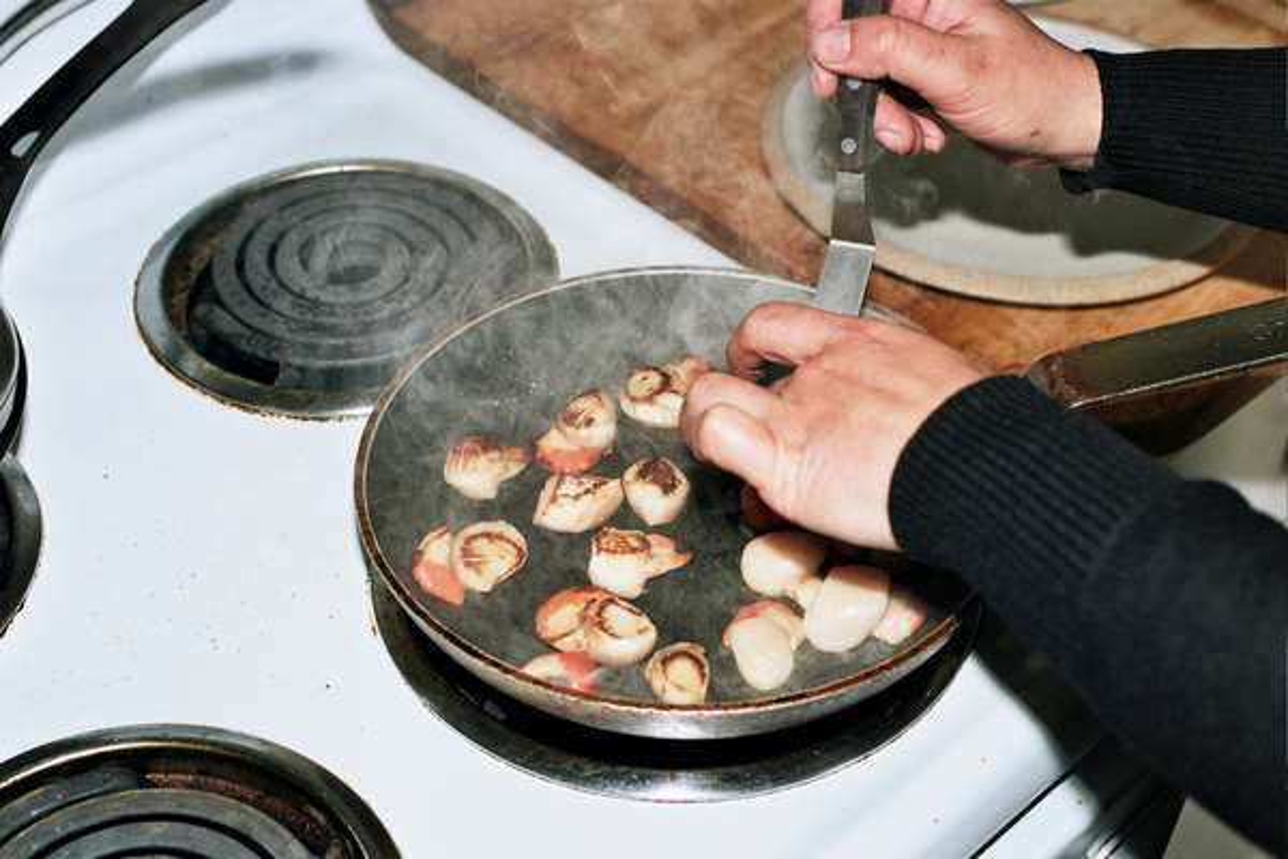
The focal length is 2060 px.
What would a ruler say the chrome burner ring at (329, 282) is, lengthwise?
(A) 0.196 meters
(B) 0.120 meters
(A) 0.196 meters
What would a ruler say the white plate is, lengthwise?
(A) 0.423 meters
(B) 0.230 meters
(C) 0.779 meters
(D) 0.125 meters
(B) 0.230 meters
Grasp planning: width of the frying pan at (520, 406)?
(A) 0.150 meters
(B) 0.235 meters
(B) 0.235 meters
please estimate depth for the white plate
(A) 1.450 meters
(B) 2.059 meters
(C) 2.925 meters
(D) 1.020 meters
(D) 1.020 meters
